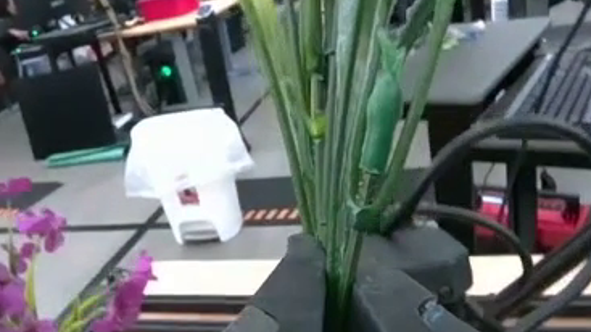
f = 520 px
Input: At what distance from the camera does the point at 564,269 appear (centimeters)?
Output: 51.8 centimeters
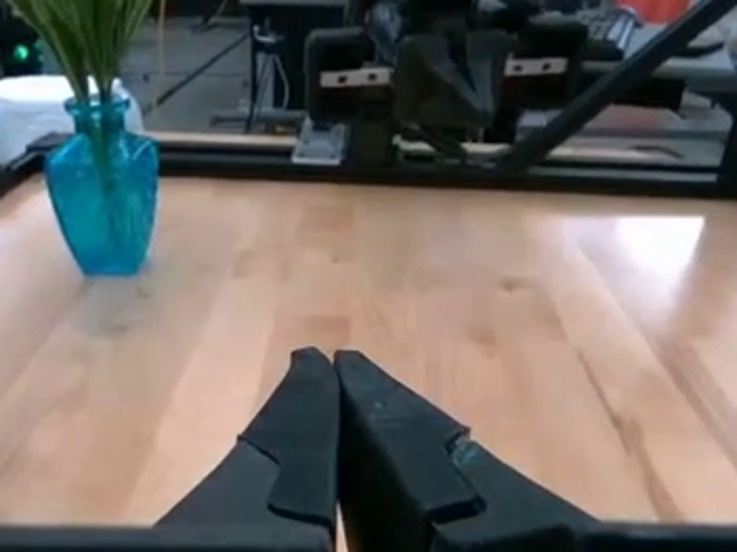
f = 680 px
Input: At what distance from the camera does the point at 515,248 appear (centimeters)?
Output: 58.6 centimeters
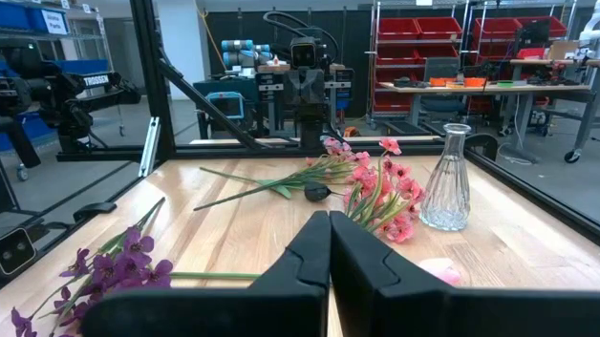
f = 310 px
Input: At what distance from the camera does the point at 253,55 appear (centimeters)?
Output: 264.9 centimeters
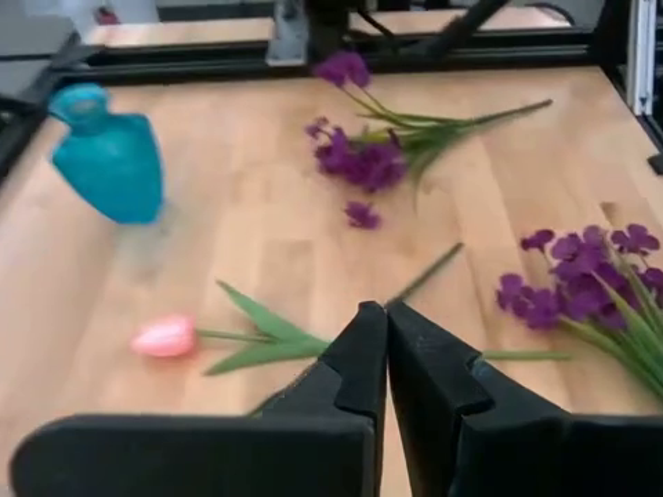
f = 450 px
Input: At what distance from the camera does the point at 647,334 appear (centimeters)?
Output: 30.1 centimeters
